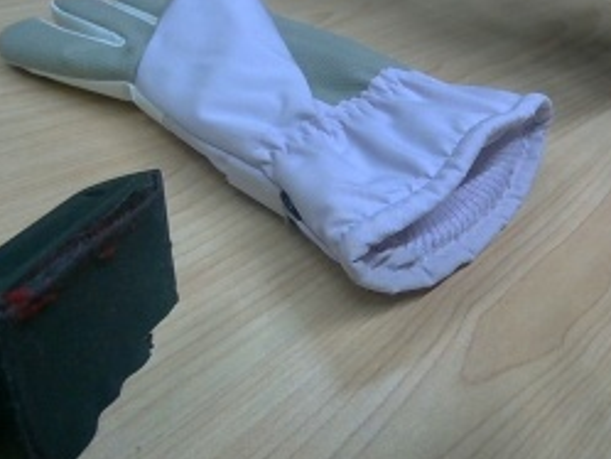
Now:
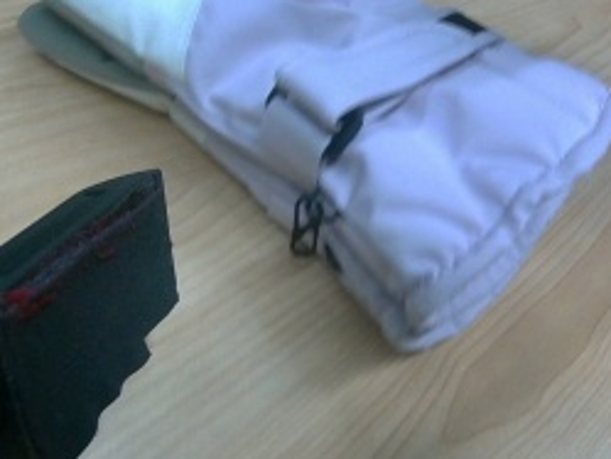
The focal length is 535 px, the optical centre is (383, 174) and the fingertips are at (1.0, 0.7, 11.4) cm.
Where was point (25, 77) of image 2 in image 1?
[15, 85]
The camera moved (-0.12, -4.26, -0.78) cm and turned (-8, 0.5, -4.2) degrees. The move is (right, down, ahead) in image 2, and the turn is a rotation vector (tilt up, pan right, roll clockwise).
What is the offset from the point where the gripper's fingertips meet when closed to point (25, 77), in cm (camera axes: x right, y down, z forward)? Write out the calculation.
In image 1: (15, 85)
Lens distortion: small
Without the rotation = (15, 85) rotated by (8, -0.5, 4.2) degrees = (5, -23)
Shift in y = -23 − 77 = -100 px
Pixels from centre = -23 − 174 = -197 px
Depth = (focal length × move down − pixels from centre × move ahead) ÷ shift = (535 × (-4.26) − (-197) × (-0.78)) ÷ (-100) = (-2279.1 − 153.66) ÷ (-100) = -2432.76 ÷ (-100) = 24.3 cm
Right of the camera ≈ -16.4 cm
Down from the camera ≈ -4.5 cm
From the fingertips = (right, down, depth) − fingertips = (-16.4, -4.5, 24.3) − (1.0, 0.7, 11.4) = (-17.4, -5.2, 12.9) cm
Between the fingers? no
